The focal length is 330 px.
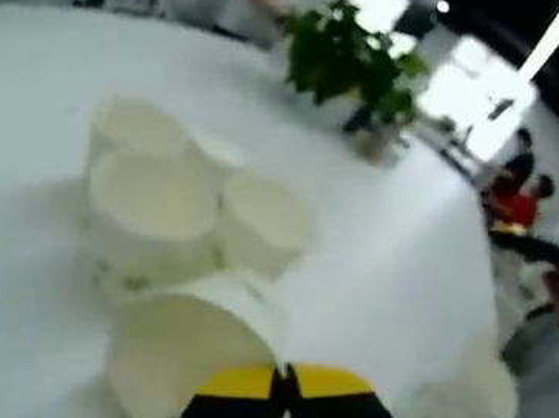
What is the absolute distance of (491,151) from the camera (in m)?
4.54

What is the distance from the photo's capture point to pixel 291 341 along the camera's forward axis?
24.9cm

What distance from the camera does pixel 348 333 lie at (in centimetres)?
29.0

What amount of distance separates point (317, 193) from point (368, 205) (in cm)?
12.1

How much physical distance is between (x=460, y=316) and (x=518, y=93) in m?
5.54

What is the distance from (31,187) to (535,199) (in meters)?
3.52

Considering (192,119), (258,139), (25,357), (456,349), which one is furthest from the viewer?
(258,139)

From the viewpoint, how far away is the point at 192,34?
0.95 m

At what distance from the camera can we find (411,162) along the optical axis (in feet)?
3.60

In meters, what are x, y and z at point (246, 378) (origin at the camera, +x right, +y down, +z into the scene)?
(-0.010, 0.052, 0.091)

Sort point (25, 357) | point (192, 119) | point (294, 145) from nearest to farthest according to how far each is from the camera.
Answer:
point (25, 357)
point (192, 119)
point (294, 145)

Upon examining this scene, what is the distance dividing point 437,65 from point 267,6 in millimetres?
4729

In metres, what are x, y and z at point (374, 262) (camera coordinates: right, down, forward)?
(0.125, 0.070, 0.415)

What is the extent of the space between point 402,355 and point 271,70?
3.251 ft

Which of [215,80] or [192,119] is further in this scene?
[215,80]

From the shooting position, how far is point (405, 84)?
2.235ft

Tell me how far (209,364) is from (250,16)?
150.3 centimetres

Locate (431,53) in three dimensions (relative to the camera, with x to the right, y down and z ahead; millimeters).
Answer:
(2593, -2679, 4744)

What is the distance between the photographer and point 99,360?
159 millimetres

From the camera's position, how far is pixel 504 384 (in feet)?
0.62

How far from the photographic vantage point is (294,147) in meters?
0.58

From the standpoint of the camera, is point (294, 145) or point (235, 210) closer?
point (235, 210)

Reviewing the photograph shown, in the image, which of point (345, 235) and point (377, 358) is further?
point (345, 235)
